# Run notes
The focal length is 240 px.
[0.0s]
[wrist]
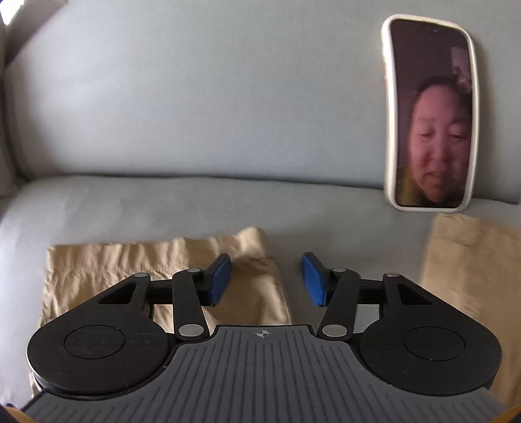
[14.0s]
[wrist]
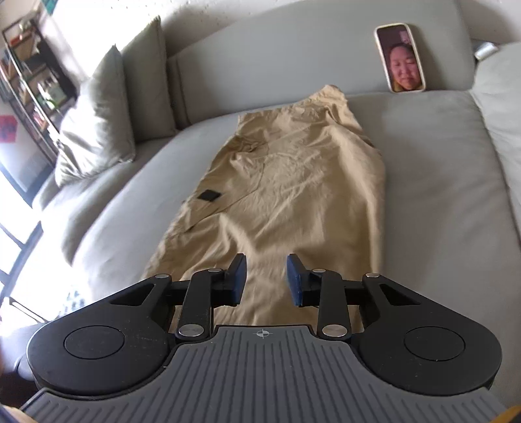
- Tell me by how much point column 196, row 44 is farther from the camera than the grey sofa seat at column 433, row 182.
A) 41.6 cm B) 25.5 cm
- A)
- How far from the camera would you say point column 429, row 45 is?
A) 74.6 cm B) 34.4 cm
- B)
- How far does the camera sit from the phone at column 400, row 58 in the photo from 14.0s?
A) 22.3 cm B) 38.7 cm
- B)
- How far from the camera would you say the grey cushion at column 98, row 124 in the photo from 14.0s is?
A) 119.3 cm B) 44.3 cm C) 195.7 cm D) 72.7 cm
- D)
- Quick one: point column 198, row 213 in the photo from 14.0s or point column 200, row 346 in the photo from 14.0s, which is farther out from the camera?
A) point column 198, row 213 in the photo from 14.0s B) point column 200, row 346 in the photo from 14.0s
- A)
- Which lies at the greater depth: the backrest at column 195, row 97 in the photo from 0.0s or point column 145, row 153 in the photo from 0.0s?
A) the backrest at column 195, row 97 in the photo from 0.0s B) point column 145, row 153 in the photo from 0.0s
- B)
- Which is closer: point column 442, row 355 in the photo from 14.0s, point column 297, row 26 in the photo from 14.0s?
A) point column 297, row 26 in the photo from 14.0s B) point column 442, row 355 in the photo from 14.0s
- B)
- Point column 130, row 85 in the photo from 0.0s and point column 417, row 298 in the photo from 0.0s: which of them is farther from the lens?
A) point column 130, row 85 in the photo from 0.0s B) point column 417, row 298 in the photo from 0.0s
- A)
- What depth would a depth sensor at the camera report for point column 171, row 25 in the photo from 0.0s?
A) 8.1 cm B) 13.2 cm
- B)
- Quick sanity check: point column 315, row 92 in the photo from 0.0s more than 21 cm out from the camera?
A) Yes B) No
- B)
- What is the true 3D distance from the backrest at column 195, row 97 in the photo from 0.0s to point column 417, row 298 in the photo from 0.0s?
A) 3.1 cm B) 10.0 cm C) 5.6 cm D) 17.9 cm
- D)
